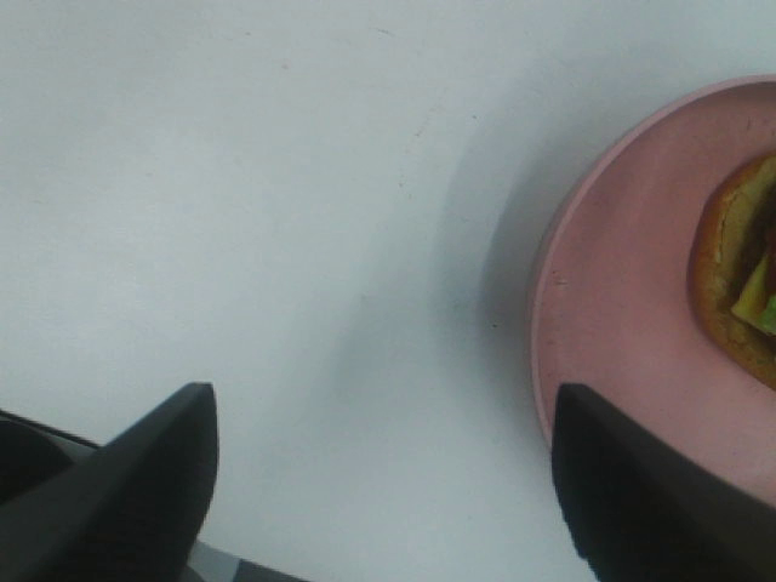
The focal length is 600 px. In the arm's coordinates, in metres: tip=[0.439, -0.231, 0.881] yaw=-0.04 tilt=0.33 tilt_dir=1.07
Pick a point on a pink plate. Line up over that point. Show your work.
Pink plate: pixel (606, 317)
Going straight down, the gripper lands at: (333, 325)
Error right in the image: about 0.114 m
Error up in the image: about 0.003 m
Image right, in the arm's axes = (cos(yaw), sin(yaw)) = (cos(-0.04), sin(-0.04)) = (0.999, -0.040)
Image up, in the arm's axes = (-sin(yaw), cos(yaw)) = (0.040, 0.999)
Move = error right * image right + error up * image up = 0.114 * (0.999, -0.040) + 0.003 * (0.040, 0.999) = (0.114, -0.002) m
Target = tip + move = (0.439, -0.231) + (0.114, -0.002) = (0.553, -0.233) m
Length of the move = sqrt(0.114^2 + (-0.002)^2) = 0.114 m
Lined up to begin with (within 0.02 m)? 0.114 >= 0.02, so no
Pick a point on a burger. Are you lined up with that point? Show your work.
Burger: pixel (741, 273)
Going straight down, the gripper lands at: (333, 325)
Error right in the image: about 0.147 m
Error up in the image: about 0.024 m
Image right, in the arm's axes = (cos(yaw), sin(yaw)) = (cos(-0.04), sin(-0.04)) = (0.999, -0.040)
Image up, in the arm's axes = (-sin(yaw), cos(yaw)) = (0.040, 0.999)
Move = error right * image right + error up * image up = 0.147 * (0.999, -0.040) + 0.024 * (0.040, 0.999) = (0.148, 0.018) m
Target = tip + move = (0.439, -0.231) + (0.148, 0.018) = (0.587, -0.213) m
Length of the move = sqrt(0.148^2 + 0.018^2) = 0.149 m
Lined up (within 0.02 m)? 0.149 >= 0.02, so no
